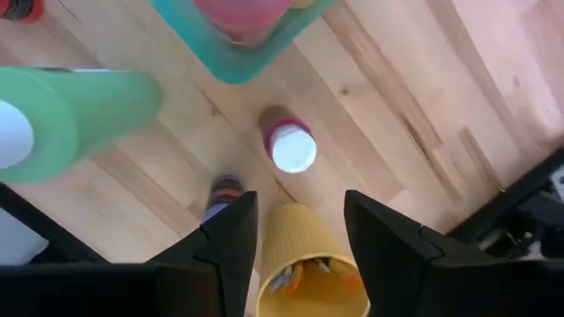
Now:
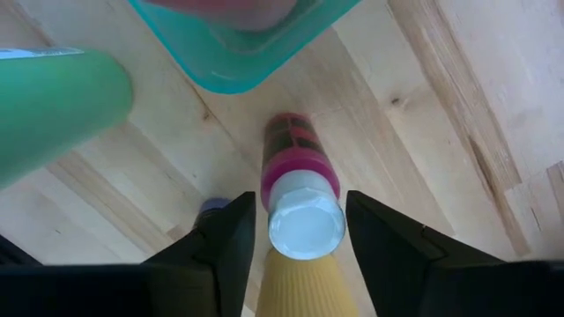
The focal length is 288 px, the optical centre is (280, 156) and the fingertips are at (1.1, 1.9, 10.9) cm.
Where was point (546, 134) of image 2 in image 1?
[452, 107]
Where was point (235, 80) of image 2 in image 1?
[239, 73]
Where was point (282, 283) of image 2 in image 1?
[280, 228]
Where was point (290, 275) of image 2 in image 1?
[285, 223]
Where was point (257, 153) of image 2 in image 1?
[254, 137]
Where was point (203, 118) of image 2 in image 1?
[211, 114]
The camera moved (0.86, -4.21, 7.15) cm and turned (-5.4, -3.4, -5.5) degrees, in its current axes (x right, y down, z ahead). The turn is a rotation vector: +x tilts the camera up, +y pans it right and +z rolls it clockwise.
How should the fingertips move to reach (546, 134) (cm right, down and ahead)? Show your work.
Same point in image 1: (452, 107)
Lens distortion: small
Corrected for the turn = (452, 107) rotated by (5.4, 3.4, 5.5) degrees = (485, 95)
Parallax in x = 485 - 546 = -61 px
Pixels from centre = 485 - 280 = 205 px
Depth = (focal length · move right - pixels from centre · move ahead) / parallax = (288 · 0.86 - 205 · 7.15) / (-61) = (247.68 - 1465.75) / (-61) = -1218.07 / (-61) = 20.0 cm
Right of the camera ≈ 18.8 cm
Down from the camera ≈ -1.5 cm
Offset = (right, down, depth) - fingertips = (18.8, -1.5, 20.0) - (1.1, 1.9, 10.9) = (17.7, -3.4, 9.1) cm
Would the fingertips close on that exact spot? no
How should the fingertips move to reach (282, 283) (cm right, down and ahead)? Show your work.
Same point in image 1: (280, 228)
Lens distortion: small
Corrected for the turn = (280, 228) rotated by (5.4, 3.4, 5.5) degrees = (291, 200)
Parallax in y = 200 - 283 = -83 px
Pixels from centre = 200 - 156 = 44 px
Depth = (focal length · move down - pixels from centre · move ahead) / parallax = (288 · (-4.21) - 44 · 7.15) / (-83) = (-1212.48 - 314.6) / (-83) = -1527.08 / (-83) = 18.4 cm
Right of the camera = (x - centre x) · depth / focal length = (282 - 280) · 18.4 / 288 = 0.1 cm
Down from the camera = (y - centre y) · depth / focal length = (283 - 156) · 18.4 / 288 = 8.1 cm
Offset = (right, down, depth) - fingertips = (0.1, 8.1, 18.4) - (1.1, 1.9, 10.9) = (-1.0, 6.2, 7.5) cm
Would the fingertips close on that exact spot? no
